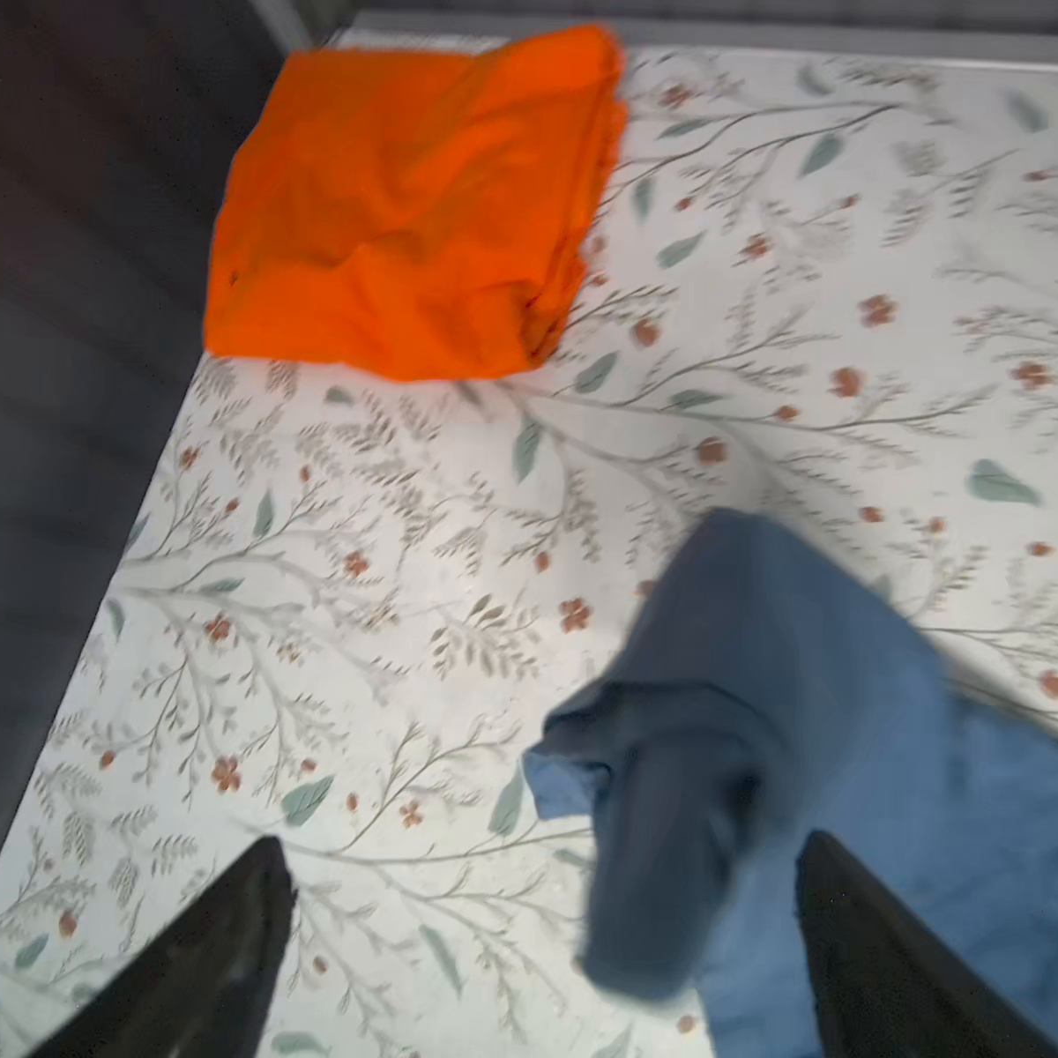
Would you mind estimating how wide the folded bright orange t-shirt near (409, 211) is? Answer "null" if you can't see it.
Approximately 0.227 m.
